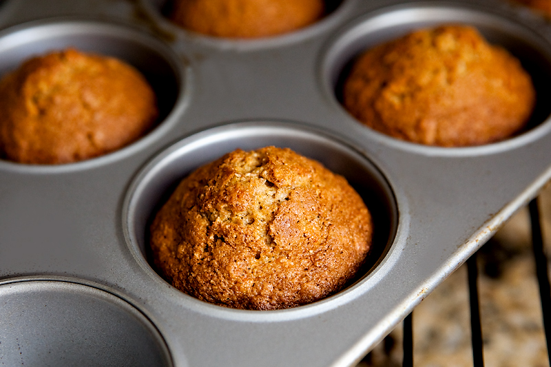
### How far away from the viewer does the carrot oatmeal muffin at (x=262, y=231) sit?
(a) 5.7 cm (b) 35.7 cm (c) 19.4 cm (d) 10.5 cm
(c) 19.4 cm

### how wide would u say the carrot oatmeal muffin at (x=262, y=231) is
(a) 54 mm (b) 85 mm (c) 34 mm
(a) 54 mm

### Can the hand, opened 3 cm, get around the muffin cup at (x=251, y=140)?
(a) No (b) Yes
(a) No

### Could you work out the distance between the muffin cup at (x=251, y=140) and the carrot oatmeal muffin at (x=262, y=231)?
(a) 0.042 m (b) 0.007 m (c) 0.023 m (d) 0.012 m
(a) 0.042 m

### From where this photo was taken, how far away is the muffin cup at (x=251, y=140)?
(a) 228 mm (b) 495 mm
(a) 228 mm

